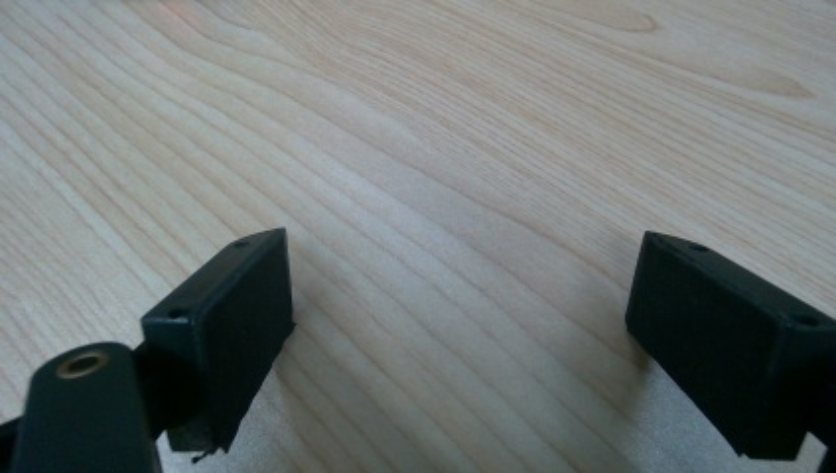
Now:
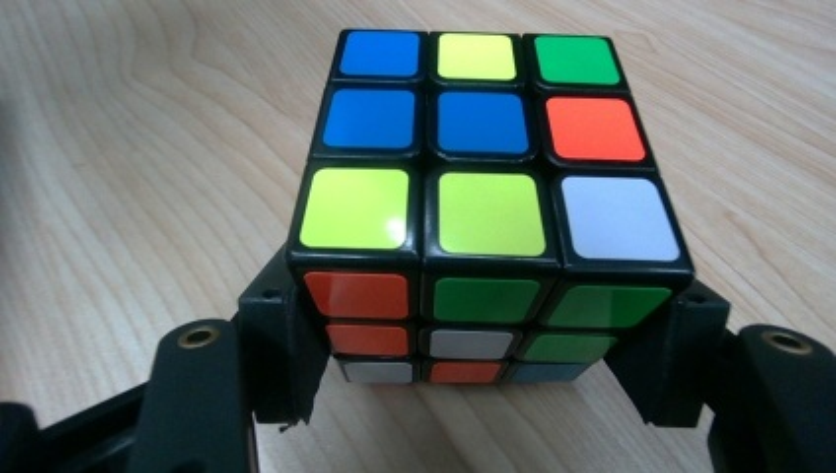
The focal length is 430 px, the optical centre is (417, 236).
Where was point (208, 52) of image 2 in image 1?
out of view
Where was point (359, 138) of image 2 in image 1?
out of view
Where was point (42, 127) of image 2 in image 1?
out of view
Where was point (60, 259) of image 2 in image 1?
out of view
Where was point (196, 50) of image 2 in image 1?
out of view
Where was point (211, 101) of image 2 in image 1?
out of view
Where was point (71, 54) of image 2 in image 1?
out of view
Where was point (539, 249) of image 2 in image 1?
out of view
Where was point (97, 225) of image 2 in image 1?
out of view
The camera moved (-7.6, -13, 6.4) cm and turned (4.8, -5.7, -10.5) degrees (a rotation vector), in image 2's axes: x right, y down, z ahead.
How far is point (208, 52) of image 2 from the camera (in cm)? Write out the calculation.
In image 1: out of view, so can't triangulate
Depth: about 18.8 cm
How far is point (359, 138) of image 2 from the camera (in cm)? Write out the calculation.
In image 1: out of view, so can't triangulate
Depth: about 6.2 cm
